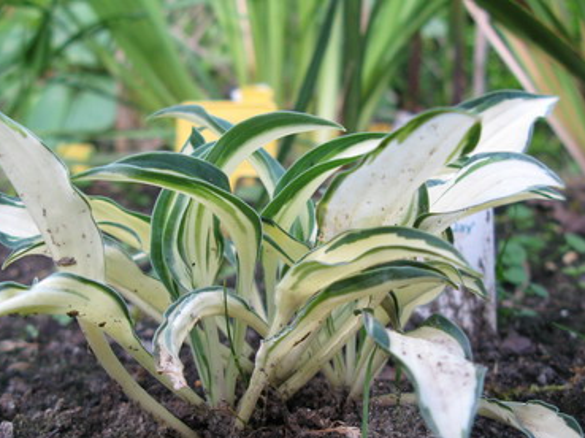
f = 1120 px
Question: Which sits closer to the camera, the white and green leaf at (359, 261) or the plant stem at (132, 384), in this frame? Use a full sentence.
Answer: Between the white and green leaf at (359, 261) and the plant stem at (132, 384), the one closer to the camera is the white and green leaf.

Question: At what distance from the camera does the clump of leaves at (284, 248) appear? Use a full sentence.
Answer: The depth of the clump of leaves at (284, 248) is 46.2 cm.

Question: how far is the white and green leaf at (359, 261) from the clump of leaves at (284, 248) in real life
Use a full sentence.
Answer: The 3D distance between the clump of leaves at (284, 248) and the white and green leaf at (359, 261) comes to 6.0 cm.

